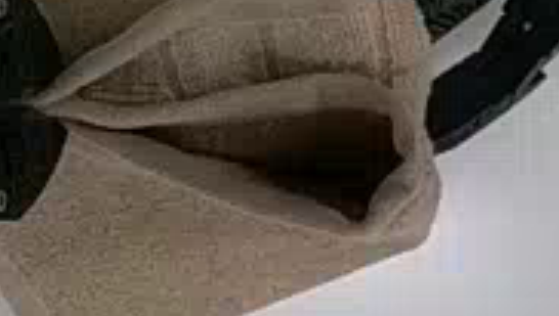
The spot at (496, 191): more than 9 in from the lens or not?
Yes.

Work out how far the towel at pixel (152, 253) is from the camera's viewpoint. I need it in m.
Roughly 0.29 m.

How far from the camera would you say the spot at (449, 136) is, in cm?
Roughly 30 cm.

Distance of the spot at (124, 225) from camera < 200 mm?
No.

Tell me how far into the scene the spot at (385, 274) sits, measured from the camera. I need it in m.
Roughly 0.40 m.

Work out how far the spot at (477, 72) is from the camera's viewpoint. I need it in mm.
Roughly 301 mm.

